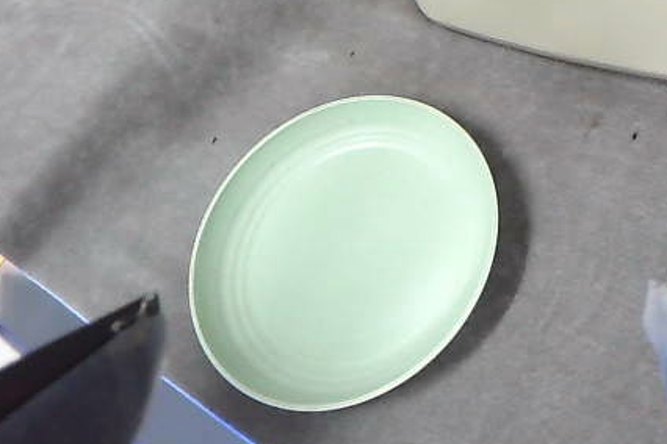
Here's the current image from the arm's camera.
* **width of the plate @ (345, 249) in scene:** 20 centimeters
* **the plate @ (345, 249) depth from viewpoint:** 44 centimeters
